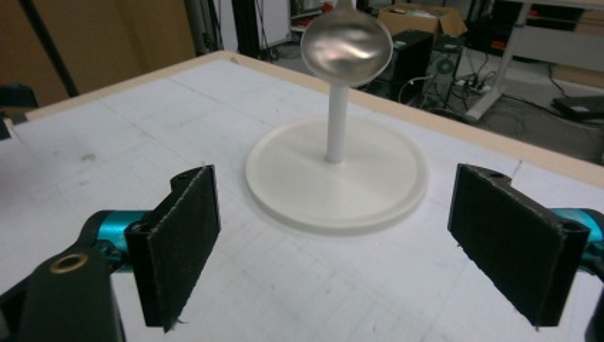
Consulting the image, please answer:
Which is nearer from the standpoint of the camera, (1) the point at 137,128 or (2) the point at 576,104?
(1) the point at 137,128

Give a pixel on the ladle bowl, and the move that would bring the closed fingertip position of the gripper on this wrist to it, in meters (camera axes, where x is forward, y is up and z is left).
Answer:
[345, 47], offset (0.121, 0.102, -0.024)

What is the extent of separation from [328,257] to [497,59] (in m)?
2.627

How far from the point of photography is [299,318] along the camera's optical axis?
8.91 inches

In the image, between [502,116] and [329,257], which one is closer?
[329,257]

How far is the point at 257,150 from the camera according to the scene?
376 millimetres

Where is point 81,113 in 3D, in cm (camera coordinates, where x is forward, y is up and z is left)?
(50.2, 9.5, 35.9)

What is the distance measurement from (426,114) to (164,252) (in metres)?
0.492

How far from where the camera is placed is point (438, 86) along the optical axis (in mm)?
1653

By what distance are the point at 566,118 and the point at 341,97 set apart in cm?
187.1

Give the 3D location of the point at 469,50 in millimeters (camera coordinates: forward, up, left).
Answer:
(2434, 960, -1333)

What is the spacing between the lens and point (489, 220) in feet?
0.272

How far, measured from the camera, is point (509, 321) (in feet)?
0.717

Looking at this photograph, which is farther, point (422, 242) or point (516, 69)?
point (516, 69)

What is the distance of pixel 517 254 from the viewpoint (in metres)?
0.073

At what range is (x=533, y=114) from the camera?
1642 mm

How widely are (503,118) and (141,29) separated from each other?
85.84 inches

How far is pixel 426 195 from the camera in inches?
12.58
